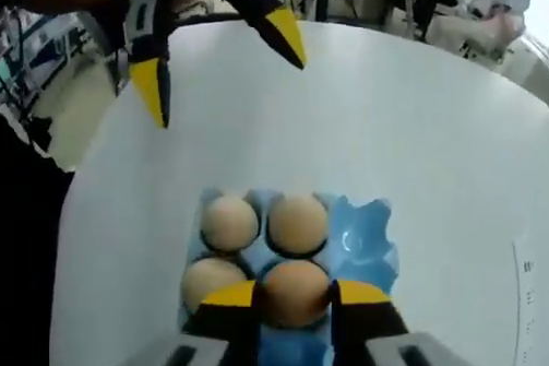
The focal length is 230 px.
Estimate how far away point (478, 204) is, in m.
0.200
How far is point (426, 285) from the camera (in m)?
0.158
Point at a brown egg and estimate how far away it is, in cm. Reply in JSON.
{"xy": [297, 226], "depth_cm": 13.9}
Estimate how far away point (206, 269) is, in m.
0.117
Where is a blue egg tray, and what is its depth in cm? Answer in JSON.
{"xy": [295, 364], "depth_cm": 10.3}
